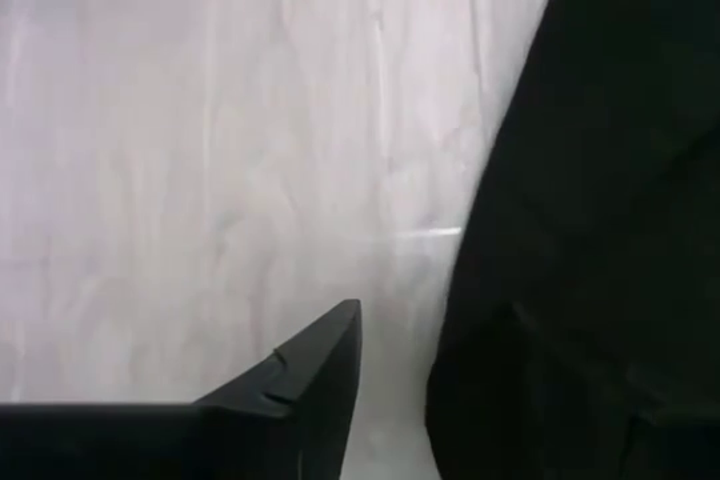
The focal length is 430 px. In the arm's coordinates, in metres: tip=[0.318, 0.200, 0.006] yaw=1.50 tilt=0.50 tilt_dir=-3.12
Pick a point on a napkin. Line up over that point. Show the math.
Napkin: pixel (648, 240)
Going straight down, the gripper lands at: (436, 313)
Offset right in the image ≈ 0.064 m
Offset up in the image ≈ 0.022 m
Image right, in the arm's axes = (cos(yaw), sin(yaw)) = (cos(1.50), sin(1.50)) = (0.071, 0.997)
Image up, in the arm's axes = (-sin(yaw), cos(yaw)) = (-0.997, 0.071)
Move = offset right × image right + offset up × image up = 0.064 × (0.071, 0.997) + 0.022 × (-0.997, 0.071) = (-0.017, 0.065) m
New position = tip + move = (0.318, 0.200) + (-0.017, 0.065) = (0.301, 0.265) m
Length of the move = √((-0.017)² + 0.065²) = 0.067 m
Already lined up (within 0.02 m)? 0.067 ≥ 0.02, so no
